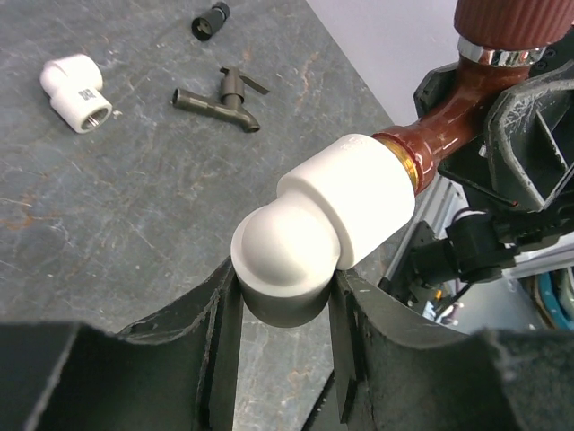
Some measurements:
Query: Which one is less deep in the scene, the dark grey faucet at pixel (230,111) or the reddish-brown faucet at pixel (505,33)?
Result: The reddish-brown faucet
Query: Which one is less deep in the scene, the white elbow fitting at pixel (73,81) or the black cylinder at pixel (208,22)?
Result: The white elbow fitting
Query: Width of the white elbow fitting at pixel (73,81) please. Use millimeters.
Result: 47 mm
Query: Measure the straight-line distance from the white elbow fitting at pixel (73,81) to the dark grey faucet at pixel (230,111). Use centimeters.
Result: 16.6 cm
